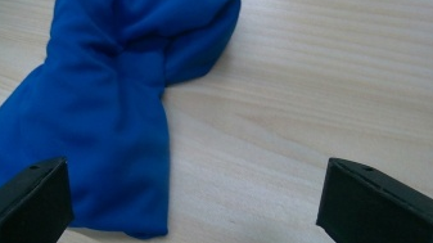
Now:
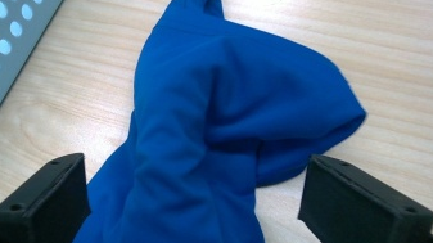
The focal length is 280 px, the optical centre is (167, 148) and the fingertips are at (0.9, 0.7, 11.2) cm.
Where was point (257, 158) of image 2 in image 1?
[165, 55]
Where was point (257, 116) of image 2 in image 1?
[156, 11]
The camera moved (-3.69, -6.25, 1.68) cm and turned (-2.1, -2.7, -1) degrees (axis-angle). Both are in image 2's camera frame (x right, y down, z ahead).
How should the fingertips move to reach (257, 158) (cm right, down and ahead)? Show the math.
In image 1: (165, 55)
Lens distortion: small
Without the rotation = (165, 55) rotated by (2.1, 2.7, 1) degrees = (180, 43)
Parallax in y = 43 - 158 = -115 px
Pixels from centre = 43 - 148 = -105 px
Depth = (focal length · move down - pixels from centre · move ahead) / parallax = (280 · (-6.25) - (-105) · 1.68) / (-115) = (-1750 - (-176.4)) / (-115) = -1573.6 / (-115) = 13.7 cm
Right of the camera = (x - centre x) · depth / focal length = (257 - 167) · 13.7 / 280 = 4.4 cm
Down from the camera = (y - centre y) · depth / focal length = (158 - 148) · 13.7 / 280 = 0.5 cm
From the fingertips = (right, down, depth) - fingertips = (4.4, 0.5, 13.7) - (0.9, 0.7, 11.2) = (3.5, -0.2, 2.5) cm
Between the fingers? no
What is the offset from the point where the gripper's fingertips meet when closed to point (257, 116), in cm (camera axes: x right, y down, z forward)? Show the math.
In image 1: (156, 11)
Lens distortion: small
Without the rotation = (156, 11) rotated by (2.1, 2.7, 1) degrees = (172, -2)
Parallax in y = -2 - 116 = -118 px
Pixels from centre = -2 - 148 = -150 px
Depth = (focal length · move down - pixels from centre · move ahead) / parallax = (280 · (-6.25) - (-150) · 1.68) / (-118) = (-1750 - (-252)) / (-118) = -1498 / (-118) = 12.7 cm
Right of the camera = (x - centre x) · depth / focal length = (257 - 167) · 12.7 / 280 = 4.1 cm
Down from the camera = (y - centre y) · depth / focal length = (116 - 148) · 12.7 / 280 = -1.5 cm
From the fingertips = (right, down, depth) - fingertips = (4.1, -1.5, 12.7) - (0.9, 0.7, 11.2) = (3.2, -2.2, 1.5) cm
Between the fingers? no
